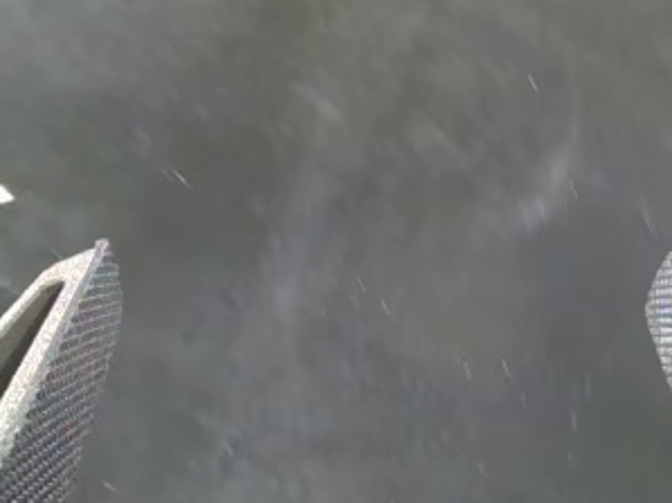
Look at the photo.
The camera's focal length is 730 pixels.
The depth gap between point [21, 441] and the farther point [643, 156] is 24.3 centimeters.
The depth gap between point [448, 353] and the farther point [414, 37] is 5.5 centimeters.
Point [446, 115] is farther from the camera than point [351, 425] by 4.7 centimeters.
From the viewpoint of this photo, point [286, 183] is 33.5 centimeters away.
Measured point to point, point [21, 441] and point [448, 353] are 23.2 centimeters apart.
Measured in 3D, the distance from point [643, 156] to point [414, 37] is 12.0 centimeters.
